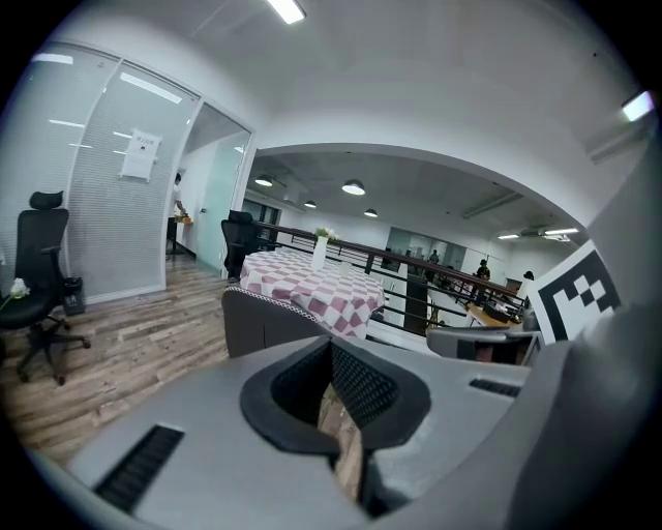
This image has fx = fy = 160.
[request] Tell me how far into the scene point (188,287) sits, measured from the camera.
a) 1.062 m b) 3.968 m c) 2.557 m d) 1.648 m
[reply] d
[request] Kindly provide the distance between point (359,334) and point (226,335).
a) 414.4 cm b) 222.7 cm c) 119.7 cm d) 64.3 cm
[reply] d
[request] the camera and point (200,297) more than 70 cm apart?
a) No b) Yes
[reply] b
